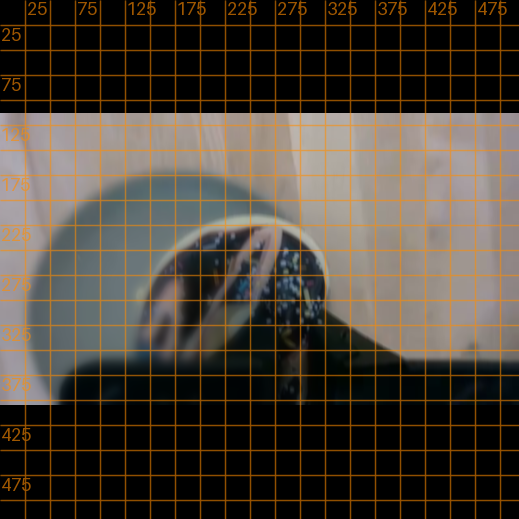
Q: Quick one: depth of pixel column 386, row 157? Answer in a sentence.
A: The z-distance from the camera to pixel column 386, row 157 is 187mm.
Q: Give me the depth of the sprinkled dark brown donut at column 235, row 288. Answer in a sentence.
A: The range from the camera to the sprinkled dark brown donut at column 235, row 288 is 87mm.
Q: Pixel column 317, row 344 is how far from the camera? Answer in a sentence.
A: From the viewpoint of this photo, pixel column 317, row 344 is 73mm away.
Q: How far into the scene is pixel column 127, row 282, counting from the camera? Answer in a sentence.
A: From the lens, pixel column 127, row 282 is about 189mm away.
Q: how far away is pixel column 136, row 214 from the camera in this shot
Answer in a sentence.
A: In this image, the depth of pixel column 136, row 214 is roughly 183mm.
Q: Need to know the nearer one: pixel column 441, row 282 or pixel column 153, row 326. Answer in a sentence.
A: Of pixel column 441, row 282 and pixel column 153, row 326, the camera is closer to pixel column 153, row 326.
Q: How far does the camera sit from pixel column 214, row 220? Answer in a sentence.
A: Along the camera's viewing axis, pixel column 214, row 220 is 187mm out.
